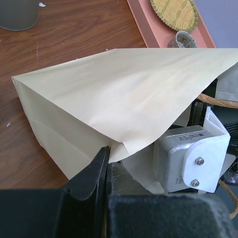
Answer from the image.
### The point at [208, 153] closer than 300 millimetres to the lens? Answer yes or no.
Yes

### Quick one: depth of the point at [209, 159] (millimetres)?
129 millimetres

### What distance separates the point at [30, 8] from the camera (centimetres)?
36 centimetres

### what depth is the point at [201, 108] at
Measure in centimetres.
17 centimetres

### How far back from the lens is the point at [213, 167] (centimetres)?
13 centimetres

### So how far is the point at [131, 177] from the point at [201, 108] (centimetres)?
11 centimetres

